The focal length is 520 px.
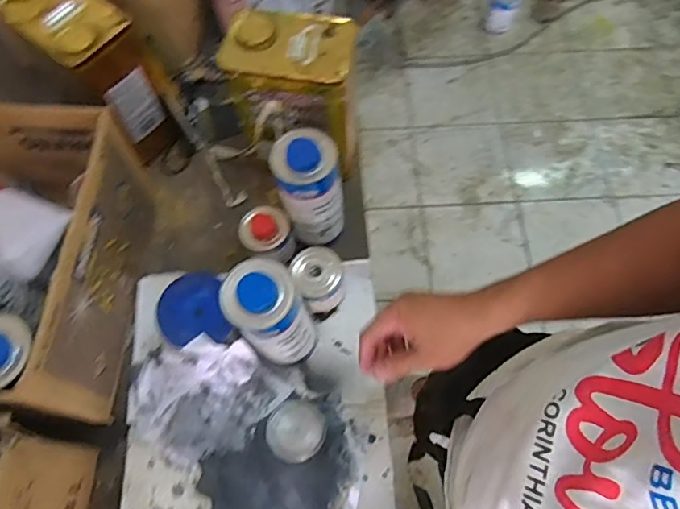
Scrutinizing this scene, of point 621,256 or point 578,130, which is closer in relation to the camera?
point 621,256

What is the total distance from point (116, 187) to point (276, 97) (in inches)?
9.72

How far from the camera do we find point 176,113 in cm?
81.6

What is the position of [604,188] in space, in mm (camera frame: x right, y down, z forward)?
(835, -207, 1643)

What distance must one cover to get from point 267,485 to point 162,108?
573mm

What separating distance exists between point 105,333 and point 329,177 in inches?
14.00

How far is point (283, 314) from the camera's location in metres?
0.576

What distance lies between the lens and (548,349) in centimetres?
53.9

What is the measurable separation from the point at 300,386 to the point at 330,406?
0.052 meters

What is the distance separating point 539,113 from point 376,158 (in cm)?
57.8

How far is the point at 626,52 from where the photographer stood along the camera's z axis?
189.2cm

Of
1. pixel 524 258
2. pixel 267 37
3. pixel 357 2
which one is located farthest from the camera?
pixel 357 2

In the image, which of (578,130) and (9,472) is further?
(578,130)

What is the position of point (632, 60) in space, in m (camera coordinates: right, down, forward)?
(1.054, -0.700, 1.875)

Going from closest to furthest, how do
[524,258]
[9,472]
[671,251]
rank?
[671,251] → [9,472] → [524,258]

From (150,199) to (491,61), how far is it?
146.9 cm

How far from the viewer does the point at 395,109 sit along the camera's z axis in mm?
1758

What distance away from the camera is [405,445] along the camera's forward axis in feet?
4.249

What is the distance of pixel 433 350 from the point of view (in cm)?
48.0

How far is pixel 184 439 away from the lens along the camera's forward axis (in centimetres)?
68.4

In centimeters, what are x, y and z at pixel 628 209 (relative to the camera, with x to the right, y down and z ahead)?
(88.6, -13.7, 159.9)

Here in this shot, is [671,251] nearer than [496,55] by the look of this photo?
Yes

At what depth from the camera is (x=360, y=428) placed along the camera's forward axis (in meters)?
0.702
